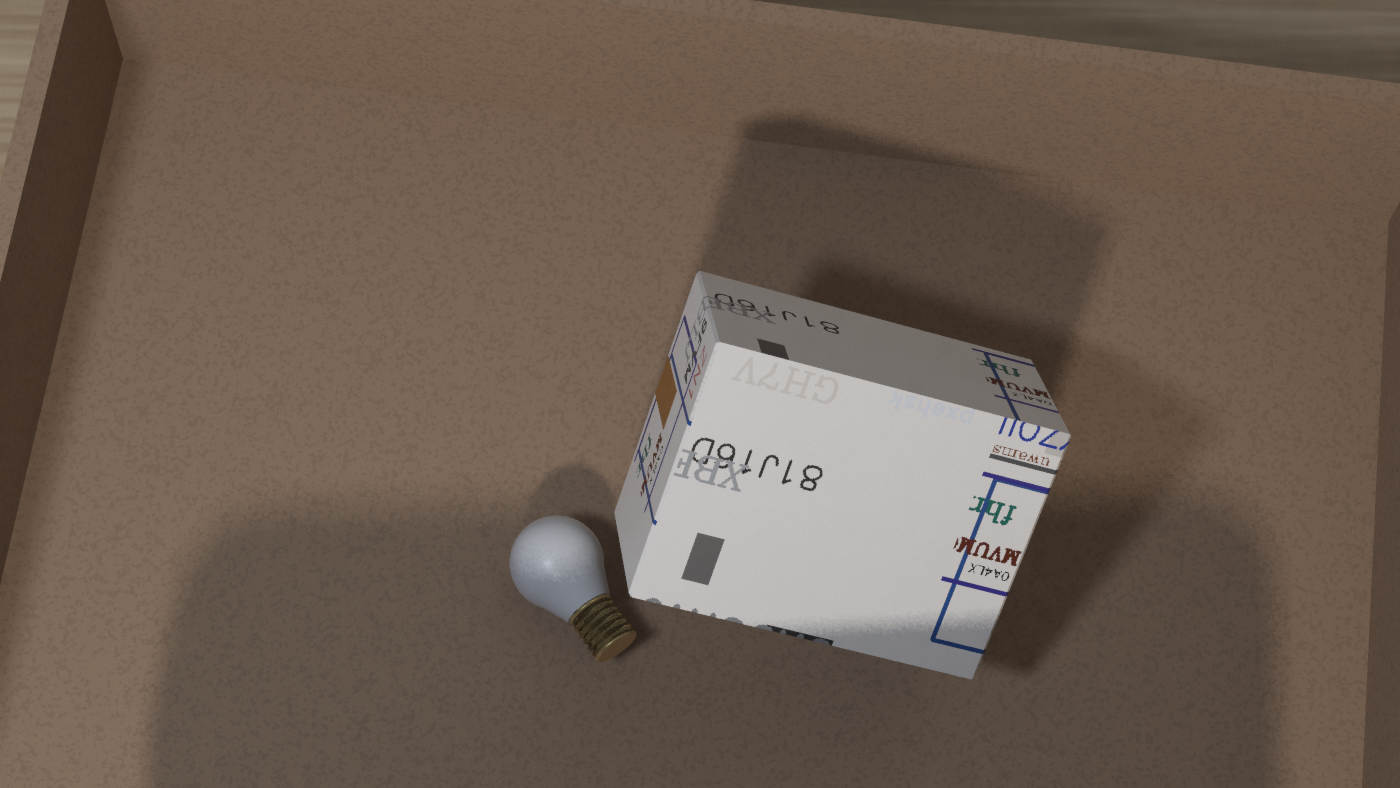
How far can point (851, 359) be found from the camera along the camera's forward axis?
2.558ft

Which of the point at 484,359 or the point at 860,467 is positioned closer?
the point at 860,467

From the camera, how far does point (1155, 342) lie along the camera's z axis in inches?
34.84

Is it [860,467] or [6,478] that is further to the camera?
[6,478]

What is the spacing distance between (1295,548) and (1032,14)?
0.620 ft

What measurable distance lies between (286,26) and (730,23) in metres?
0.135

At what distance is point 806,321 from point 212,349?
18.9cm

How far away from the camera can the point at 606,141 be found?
905 millimetres

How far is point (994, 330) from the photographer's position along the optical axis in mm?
885

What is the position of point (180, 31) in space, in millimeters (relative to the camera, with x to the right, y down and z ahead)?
(-155, -108, 891)

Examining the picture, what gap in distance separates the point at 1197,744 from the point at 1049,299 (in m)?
0.141

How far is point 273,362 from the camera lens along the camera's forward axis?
875 millimetres

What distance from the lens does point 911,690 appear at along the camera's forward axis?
84.2 centimetres

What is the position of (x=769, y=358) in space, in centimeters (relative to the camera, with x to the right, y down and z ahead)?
(1.8, -0.9, 76.3)

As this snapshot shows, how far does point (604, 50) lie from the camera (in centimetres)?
86.8

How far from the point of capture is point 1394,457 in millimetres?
849

